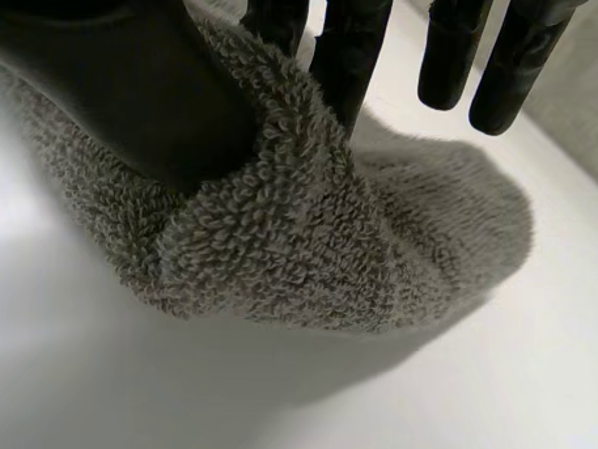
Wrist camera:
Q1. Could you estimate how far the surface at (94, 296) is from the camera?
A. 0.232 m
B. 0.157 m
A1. B.

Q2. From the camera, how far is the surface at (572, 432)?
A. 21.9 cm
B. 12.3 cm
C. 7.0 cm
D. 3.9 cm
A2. A.

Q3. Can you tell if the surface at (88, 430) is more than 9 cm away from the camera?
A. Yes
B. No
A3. A.

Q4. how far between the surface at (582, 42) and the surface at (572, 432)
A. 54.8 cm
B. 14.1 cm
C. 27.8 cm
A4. A.

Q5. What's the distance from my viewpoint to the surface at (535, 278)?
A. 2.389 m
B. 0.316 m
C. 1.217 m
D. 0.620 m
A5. B.

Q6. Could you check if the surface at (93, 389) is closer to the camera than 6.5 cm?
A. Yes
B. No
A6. B.

